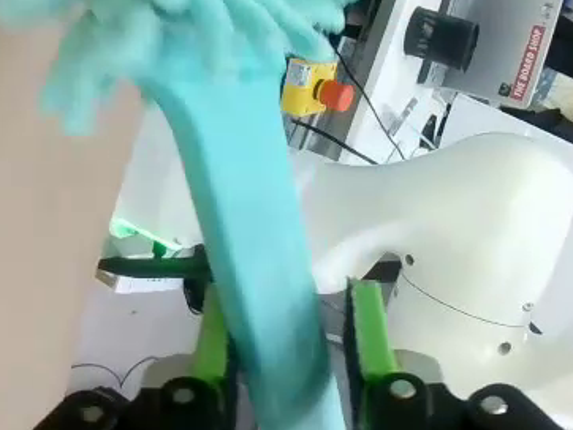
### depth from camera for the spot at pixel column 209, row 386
108 mm

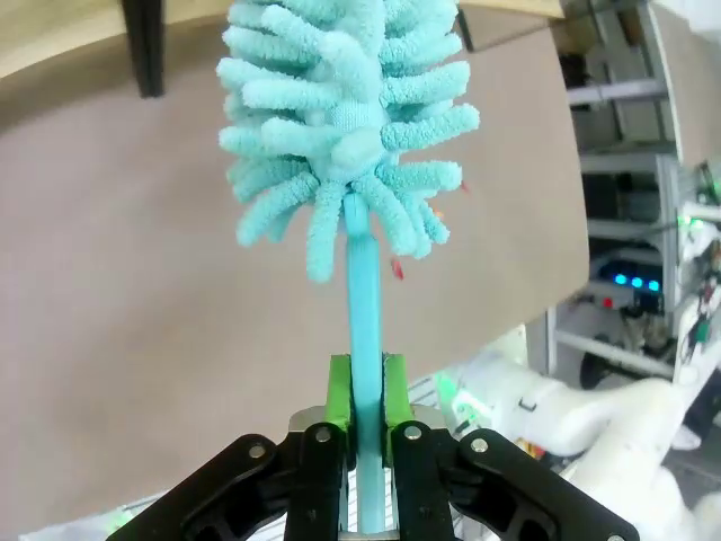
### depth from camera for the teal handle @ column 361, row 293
117 mm

